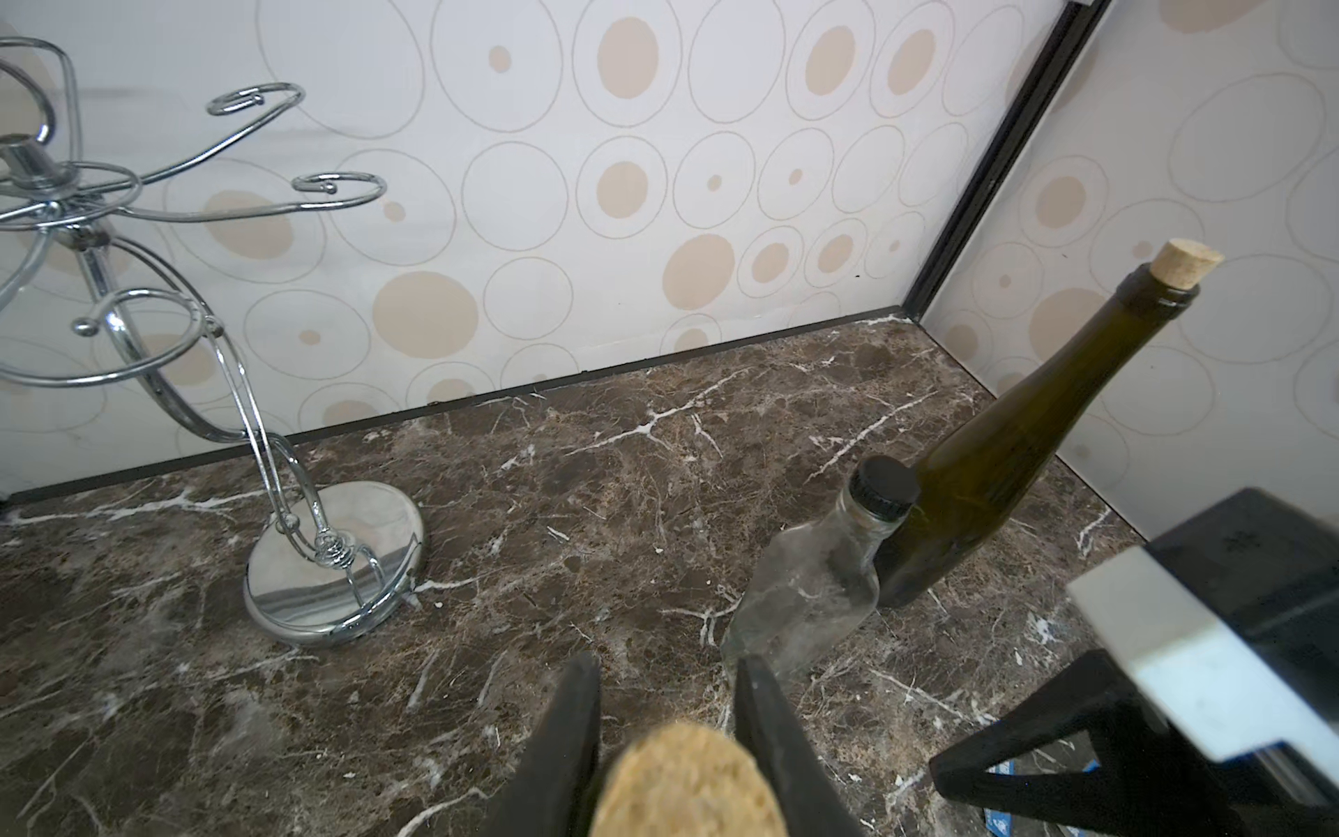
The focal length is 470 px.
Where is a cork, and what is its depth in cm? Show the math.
Position in the image: (688, 782)
Endpoints: (605, 778), (764, 778)
Span in the image = 764 − 605 = 159 px
Actual span ≈ 2.2 cm
Depth = focal length × actual span ÷ span in the image = 470 × 2.2 ÷ 159 = 6.5 cm
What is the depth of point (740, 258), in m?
0.631
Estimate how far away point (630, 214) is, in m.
0.528
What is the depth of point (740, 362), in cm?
66.4
